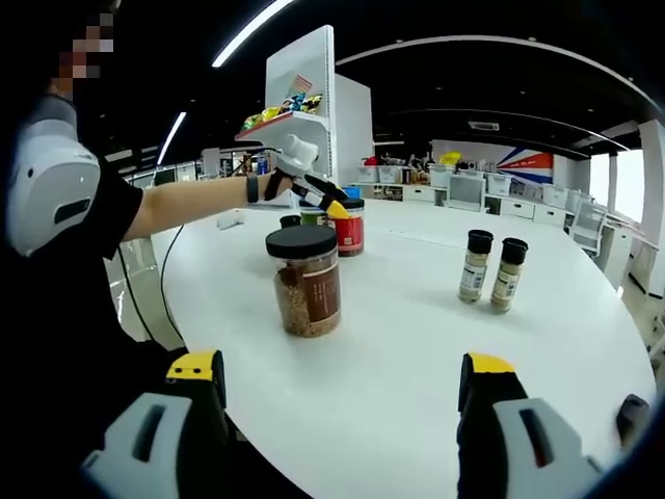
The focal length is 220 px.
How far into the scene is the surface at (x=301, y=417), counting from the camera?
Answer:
15.1 centimeters
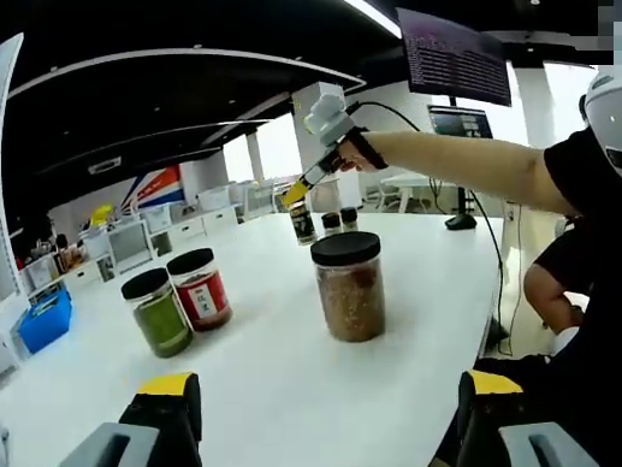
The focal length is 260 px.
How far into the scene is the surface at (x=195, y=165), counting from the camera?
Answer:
682.5 centimeters
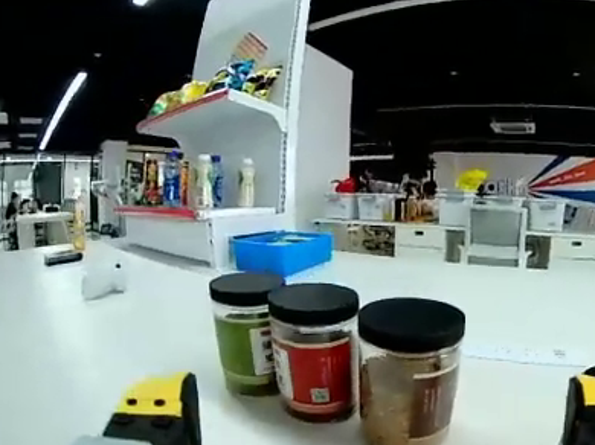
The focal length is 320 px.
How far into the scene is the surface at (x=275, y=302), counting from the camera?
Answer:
27.2 centimeters
